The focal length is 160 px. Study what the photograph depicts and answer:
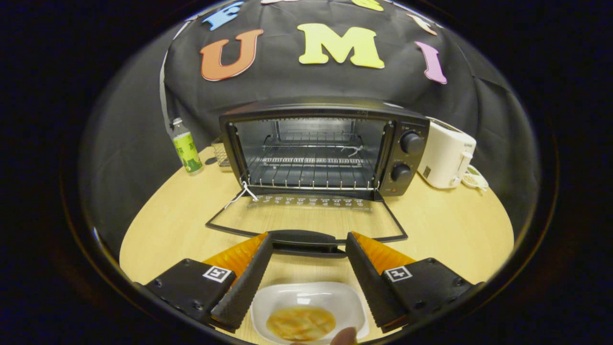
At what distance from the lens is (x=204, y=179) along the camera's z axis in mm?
381

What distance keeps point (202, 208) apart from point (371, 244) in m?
0.336

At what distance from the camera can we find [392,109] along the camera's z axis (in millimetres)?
195

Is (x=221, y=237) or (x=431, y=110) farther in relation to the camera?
(x=431, y=110)

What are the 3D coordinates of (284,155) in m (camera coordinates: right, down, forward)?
(-0.064, -0.063, 0.371)

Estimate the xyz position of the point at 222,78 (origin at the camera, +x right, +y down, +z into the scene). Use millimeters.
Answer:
(-359, -471, 432)

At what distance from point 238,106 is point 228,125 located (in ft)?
1.362

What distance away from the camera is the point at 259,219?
25.9 cm

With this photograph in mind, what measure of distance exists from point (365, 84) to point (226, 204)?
63.3 cm

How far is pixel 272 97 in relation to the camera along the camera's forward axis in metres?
0.498

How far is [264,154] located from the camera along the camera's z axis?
14.15 inches

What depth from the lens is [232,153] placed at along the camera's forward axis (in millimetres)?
238

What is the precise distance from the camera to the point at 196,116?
1.685 ft

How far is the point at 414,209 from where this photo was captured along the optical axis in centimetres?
25.4

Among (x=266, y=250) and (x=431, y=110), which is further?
(x=431, y=110)

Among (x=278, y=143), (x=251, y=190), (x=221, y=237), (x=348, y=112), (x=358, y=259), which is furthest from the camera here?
(x=278, y=143)

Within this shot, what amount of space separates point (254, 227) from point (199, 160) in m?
0.346

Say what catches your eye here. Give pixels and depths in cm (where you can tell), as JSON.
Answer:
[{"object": "black oven", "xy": [325, 143], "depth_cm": 40.8}, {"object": "clear bottle", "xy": [186, 146]}, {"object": "small wire basket", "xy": [221, 153]}, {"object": "white dish", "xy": [306, 299]}, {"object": "thin white string", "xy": [254, 196]}, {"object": "table", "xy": [445, 230]}]
